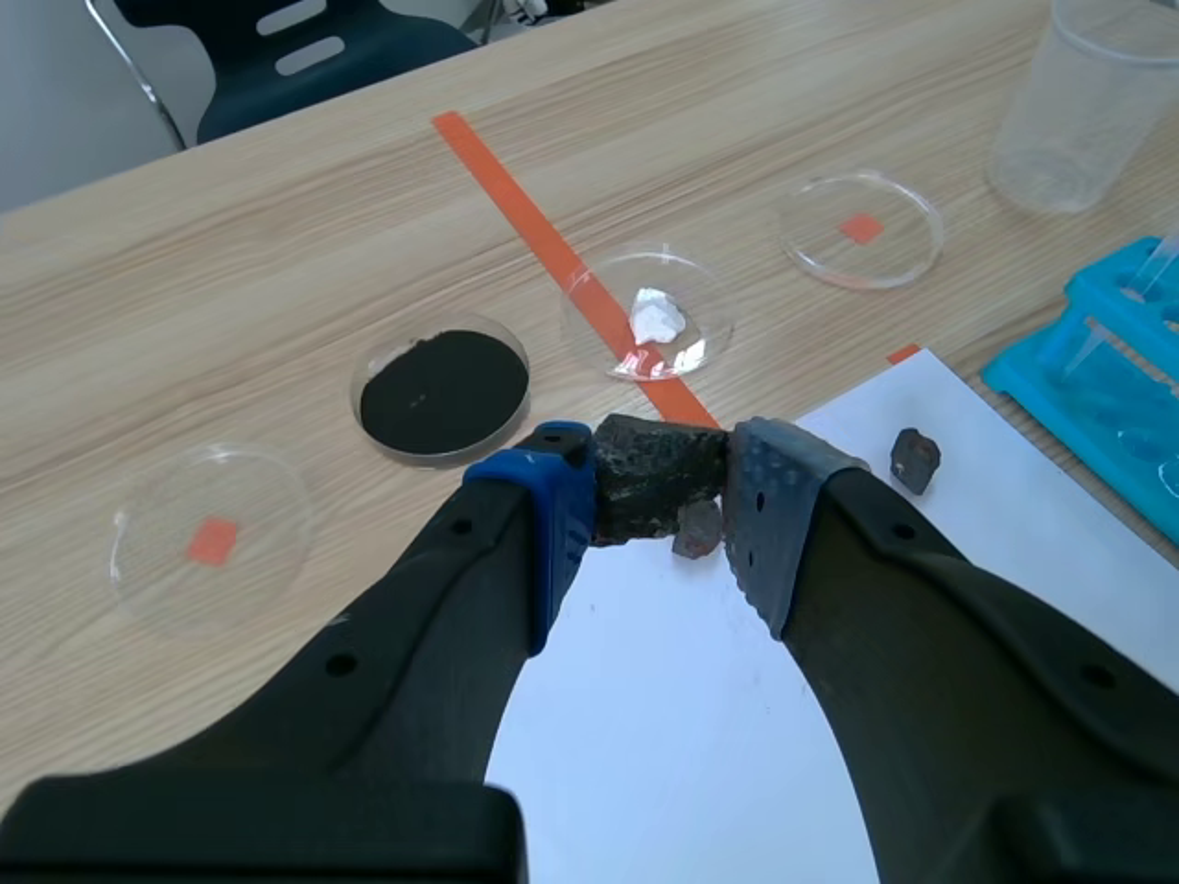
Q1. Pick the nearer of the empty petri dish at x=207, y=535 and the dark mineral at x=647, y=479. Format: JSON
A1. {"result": "dark mineral"}

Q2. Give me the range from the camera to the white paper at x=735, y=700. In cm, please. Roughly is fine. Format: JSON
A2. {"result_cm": 28}

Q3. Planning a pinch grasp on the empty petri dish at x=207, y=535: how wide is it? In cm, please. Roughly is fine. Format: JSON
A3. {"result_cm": 9}

